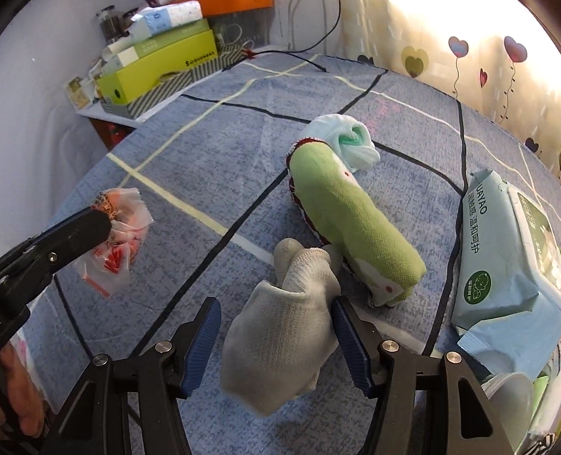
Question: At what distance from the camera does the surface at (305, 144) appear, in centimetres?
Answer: Maybe 14.3cm.

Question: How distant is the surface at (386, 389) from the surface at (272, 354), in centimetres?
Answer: It's about 5.1cm.

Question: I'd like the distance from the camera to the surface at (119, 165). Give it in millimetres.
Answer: Looks like 239mm.

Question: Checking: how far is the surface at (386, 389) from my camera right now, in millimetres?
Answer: It's 51mm away.

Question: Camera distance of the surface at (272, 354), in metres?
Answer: Maybe 0.087m.

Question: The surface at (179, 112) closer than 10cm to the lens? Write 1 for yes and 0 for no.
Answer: 0

